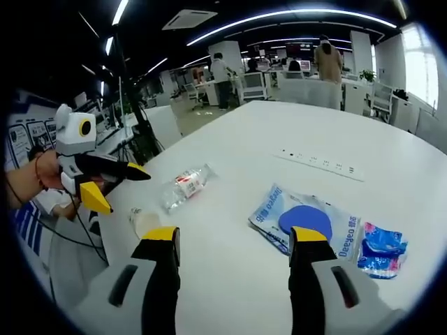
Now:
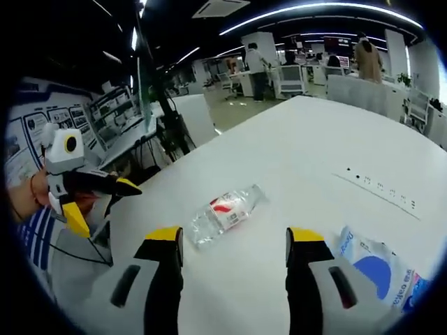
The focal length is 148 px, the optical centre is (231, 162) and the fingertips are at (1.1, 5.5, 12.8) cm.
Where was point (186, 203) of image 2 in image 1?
[158, 185]
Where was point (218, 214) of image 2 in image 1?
[181, 184]
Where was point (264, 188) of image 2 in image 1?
[215, 168]
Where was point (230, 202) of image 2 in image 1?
[188, 176]
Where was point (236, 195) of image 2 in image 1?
[192, 171]
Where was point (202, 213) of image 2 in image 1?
[170, 187]
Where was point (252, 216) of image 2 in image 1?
[206, 187]
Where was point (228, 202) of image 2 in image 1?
[187, 176]
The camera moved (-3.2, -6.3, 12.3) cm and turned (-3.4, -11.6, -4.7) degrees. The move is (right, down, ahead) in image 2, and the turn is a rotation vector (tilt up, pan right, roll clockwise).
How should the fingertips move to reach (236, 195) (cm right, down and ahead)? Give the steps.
Match in image 1: (192, 171)
Lens distortion: small
Corrected for the turn = (192, 171) rotated by (3.4, 11.6, 4.7) degrees = (223, 160)
Disparity in y = 160 - 195 = -35 px
Pixels from centre = 160 - 162 = -2 px
Depth = (focal length × move down - pixels from centre × move ahead) / disparity = (148 × (-6.3) - (-2) × 12.3) / (-35) = (-932.4 - (-24.6)) / (-35) = -907.8 / (-35) = 25.9 cm
Right of the camera = (x - centre x) × depth / focal length = (236 - 231) × 25.9 / 148 = 0.9 cm
Down from the camera = (y - centre y) × depth / focal length = (195 - 162) × 25.9 / 148 = 5.8 cm
From the fingertips = (right, down, depth) - fingertips = (0.9, 5.8, 25.9) - (1.1, 5.5, 12.8) = (-0.2, 0.3, 13.1) cm
Is that point where the fingertips would close? no
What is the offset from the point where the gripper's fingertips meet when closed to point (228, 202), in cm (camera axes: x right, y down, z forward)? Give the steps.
Match in image 1: (187, 176)
Lens distortion: small
Corrected for the turn = (187, 176) rotated by (3.4, 11.6, 4.7) degrees = (218, 164)
Disparity in y = 164 - 202 = -38 px
Pixels from centre = 164 - 162 = 2 px
Depth = (focal length × move down - pixels from centre × move ahead) / disparity = (148 × (-6.3) - 2 × 12.3) / (-38) = (-932.4 - 24.6) / (-38) = -957 / (-38) = 25.2 cm
Right of the camera = (x - centre x) × depth / focal length = (228 - 231) × 25.2 / 148 = -0.5 cm
Down from the camera = (y - centre y) × depth / focal length = (202 - 162) × 25.2 / 148 = 6.8 cm
From the fingertips = (right, down, depth) - fingertips = (-0.5, 6.8, 25.2) - (1.1, 5.5, 12.8) = (-1.6, 1.3, 12.4) cm
Is that point where the fingertips would close? no
